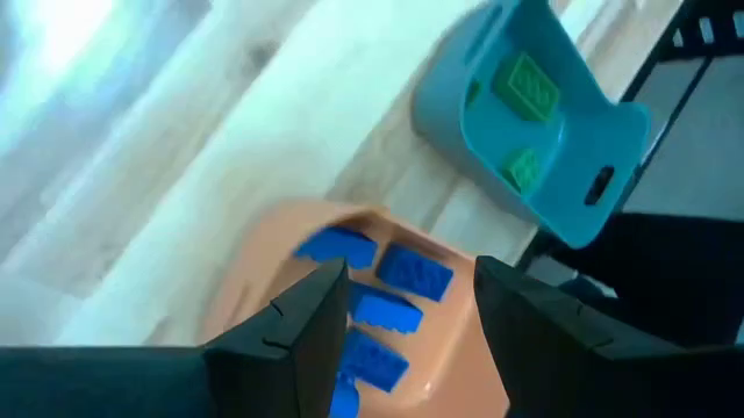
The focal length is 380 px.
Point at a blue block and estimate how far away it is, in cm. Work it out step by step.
Location: (409, 272)
Endpoints: (406, 291), (422, 255)
Apparent size = sqrt((422 - 406)^2 + (291 - 255)^2) = 39 px
True size ≈ 3.3 cm
Depth = focal length * true size / apparent size = 380 * 3.3 / 39 = 32.2 cm
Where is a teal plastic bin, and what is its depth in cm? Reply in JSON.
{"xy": [515, 114], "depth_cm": 35.2}
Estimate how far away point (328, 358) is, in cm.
8.4
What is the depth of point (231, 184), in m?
0.25
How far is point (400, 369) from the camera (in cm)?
32.0
